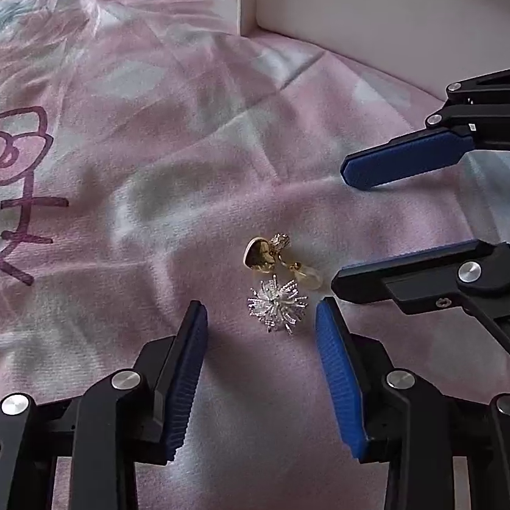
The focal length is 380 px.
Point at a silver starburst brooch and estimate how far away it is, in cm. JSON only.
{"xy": [278, 307], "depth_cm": 12.8}
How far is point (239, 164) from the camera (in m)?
0.169
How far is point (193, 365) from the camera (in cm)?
9.5
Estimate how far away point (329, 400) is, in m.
0.108
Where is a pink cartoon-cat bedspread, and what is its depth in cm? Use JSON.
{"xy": [10, 178], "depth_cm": 14.3}
